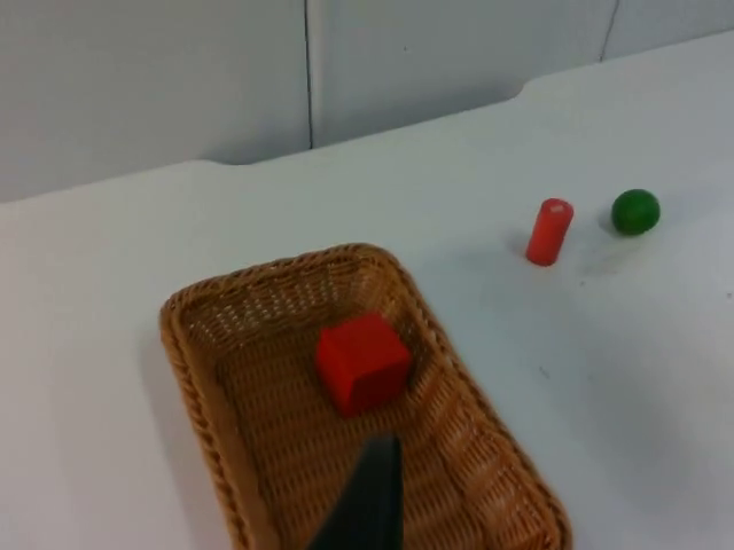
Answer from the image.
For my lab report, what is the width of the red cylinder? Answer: 0.027m.
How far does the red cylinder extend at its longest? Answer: 0.065m.
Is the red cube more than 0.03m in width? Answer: Yes.
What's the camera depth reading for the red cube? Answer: 0.487m.
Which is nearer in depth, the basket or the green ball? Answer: The basket.
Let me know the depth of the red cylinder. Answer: 0.613m.
